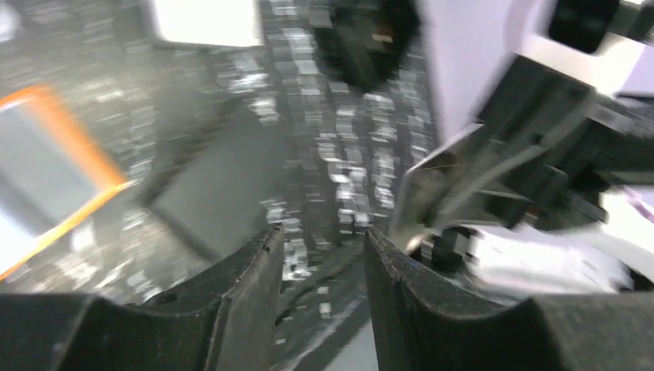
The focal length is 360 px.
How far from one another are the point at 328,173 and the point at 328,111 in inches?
3.57

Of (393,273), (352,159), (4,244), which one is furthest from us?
(352,159)

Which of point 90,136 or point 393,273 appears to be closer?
point 393,273

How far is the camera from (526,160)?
217mm

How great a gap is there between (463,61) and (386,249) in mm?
773

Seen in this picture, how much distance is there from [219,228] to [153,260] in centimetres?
7.0

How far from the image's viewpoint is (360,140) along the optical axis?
1.945 feet

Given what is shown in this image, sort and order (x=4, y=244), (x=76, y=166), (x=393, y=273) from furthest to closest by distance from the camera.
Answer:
(x=76, y=166) → (x=4, y=244) → (x=393, y=273)

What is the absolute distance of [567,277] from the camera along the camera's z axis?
497 millimetres

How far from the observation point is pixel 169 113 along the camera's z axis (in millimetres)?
358

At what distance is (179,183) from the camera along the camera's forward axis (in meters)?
0.342

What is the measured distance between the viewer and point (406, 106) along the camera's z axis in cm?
70.1

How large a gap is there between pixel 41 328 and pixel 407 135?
0.706m

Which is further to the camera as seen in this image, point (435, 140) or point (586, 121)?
point (435, 140)

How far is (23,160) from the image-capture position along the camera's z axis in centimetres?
26.9

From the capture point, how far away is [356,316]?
59.1cm

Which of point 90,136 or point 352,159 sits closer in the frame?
point 90,136

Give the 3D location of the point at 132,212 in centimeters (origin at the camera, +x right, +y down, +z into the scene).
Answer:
(-18.2, 2.5, 33.4)

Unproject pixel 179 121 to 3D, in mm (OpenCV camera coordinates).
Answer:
(-151, -65, 366)

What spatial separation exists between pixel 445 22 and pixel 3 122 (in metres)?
0.771

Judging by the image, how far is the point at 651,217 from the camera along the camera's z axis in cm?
35.1

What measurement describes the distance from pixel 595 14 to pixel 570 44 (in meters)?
0.019

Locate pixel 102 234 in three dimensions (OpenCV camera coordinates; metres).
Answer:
(-0.199, 0.044, 0.315)
